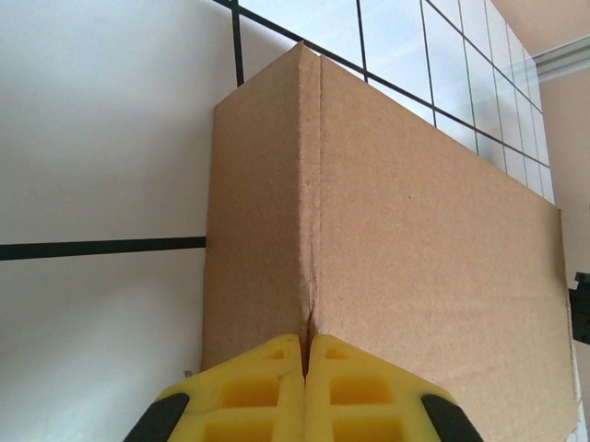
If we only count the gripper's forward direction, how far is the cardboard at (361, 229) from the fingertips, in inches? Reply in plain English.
1.4 in more.
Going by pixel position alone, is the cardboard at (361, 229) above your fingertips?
Yes.
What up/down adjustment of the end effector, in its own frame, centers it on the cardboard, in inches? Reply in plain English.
About 0.7 in up.
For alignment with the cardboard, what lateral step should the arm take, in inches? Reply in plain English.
Roughly 0.8 in to the right.
